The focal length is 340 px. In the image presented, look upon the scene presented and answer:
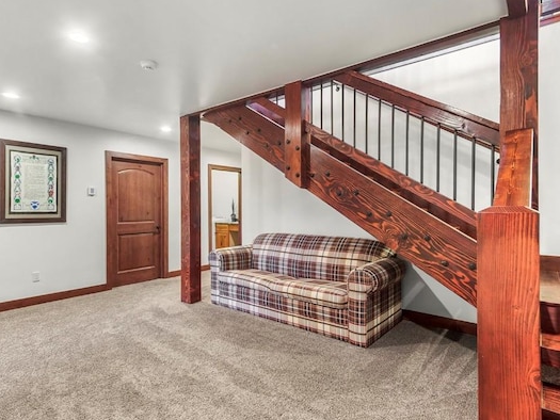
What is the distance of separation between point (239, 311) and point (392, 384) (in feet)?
5.99

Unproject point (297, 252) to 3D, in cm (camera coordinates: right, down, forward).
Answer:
(18, 47, 372)

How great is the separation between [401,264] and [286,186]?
5.33 ft

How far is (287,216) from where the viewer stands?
13.8 ft

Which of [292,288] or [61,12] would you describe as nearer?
[61,12]

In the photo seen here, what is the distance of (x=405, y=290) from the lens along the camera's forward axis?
3.41 metres

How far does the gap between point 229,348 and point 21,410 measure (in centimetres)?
134

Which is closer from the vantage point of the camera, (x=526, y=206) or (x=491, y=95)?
(x=526, y=206)

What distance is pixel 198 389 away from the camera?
2.04m

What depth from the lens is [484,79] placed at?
117 inches

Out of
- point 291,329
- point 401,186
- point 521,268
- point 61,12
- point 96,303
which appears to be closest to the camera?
point 521,268

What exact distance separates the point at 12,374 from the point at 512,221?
2.95 metres

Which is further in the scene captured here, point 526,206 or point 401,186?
point 401,186

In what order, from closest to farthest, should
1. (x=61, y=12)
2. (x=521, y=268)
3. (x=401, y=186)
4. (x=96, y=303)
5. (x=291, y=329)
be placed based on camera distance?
(x=521, y=268) → (x=61, y=12) → (x=401, y=186) → (x=291, y=329) → (x=96, y=303)

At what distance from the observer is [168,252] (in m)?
5.23

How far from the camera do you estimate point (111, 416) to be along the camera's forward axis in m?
1.77

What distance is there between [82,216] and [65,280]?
828mm

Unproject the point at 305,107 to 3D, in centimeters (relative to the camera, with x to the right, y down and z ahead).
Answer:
(22, -90, 294)

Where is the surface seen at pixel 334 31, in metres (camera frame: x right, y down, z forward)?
(0.34, -1.13, 2.14)

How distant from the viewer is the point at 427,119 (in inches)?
108

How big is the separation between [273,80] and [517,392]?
8.50ft

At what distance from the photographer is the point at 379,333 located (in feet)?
9.45

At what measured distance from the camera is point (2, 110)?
3550 millimetres
